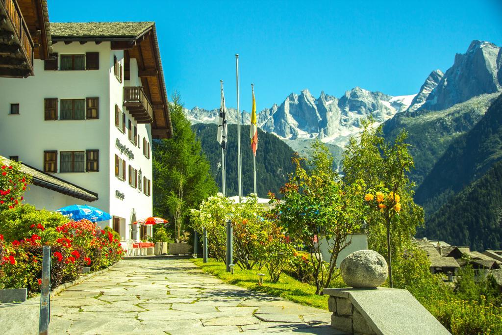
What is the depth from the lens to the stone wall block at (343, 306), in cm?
691.0
